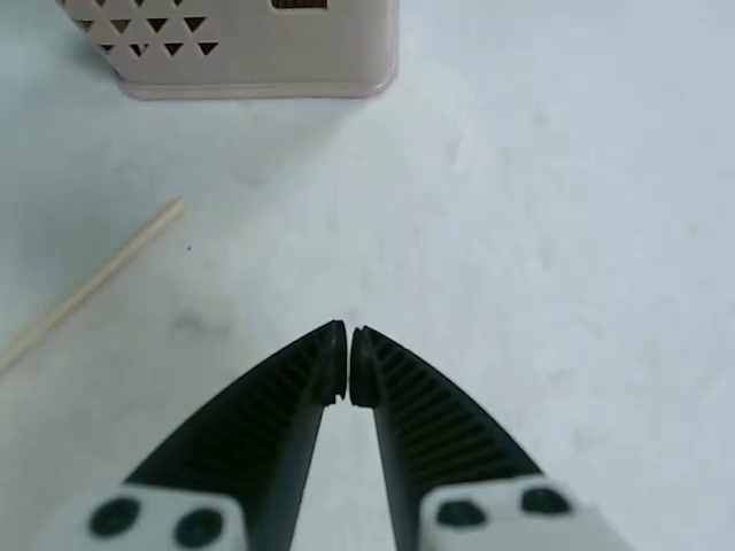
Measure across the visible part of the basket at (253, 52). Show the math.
Actual span: about 13.6 cm
Opposite edges: (98, 49), (397, 49)
Span in pixels = 397 - 98 = 299 px
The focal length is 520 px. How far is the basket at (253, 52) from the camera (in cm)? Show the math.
Depth = focal length * actual span / span in pixels = 520 * 13.6 / 299 = 23.7 cm
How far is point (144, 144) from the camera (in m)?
0.26
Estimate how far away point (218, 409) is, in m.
0.10
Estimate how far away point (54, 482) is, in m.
0.22
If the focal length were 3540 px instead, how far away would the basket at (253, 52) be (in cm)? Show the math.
Depth = focal length * actual span / span in pixels = 3540 * 13.6 / 299 = 161.0 cm
